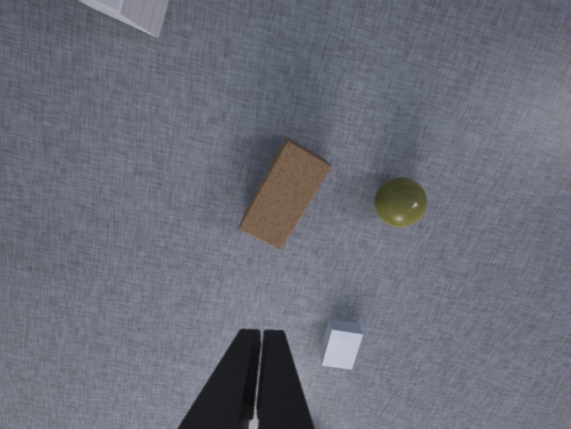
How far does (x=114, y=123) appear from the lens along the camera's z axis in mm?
240

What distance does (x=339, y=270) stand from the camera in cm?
28.3

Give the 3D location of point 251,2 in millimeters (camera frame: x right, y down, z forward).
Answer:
(-24, -150, 217)

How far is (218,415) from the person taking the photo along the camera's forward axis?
0.275 ft

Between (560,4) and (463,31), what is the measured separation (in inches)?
2.76

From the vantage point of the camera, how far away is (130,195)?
258 mm

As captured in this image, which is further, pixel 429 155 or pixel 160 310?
pixel 160 310

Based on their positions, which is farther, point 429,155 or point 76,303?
point 76,303

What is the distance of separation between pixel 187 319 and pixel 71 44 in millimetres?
245

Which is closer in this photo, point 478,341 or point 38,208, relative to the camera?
point 38,208

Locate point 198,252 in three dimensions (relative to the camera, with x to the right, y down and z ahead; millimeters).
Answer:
(-78, 34, 275)

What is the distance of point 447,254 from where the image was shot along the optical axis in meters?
0.281

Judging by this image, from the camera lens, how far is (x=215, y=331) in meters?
0.302

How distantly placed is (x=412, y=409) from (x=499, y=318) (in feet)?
0.452

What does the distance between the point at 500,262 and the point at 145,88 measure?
13.41 inches

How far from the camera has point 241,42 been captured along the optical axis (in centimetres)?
22.4

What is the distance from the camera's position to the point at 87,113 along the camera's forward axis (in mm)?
237
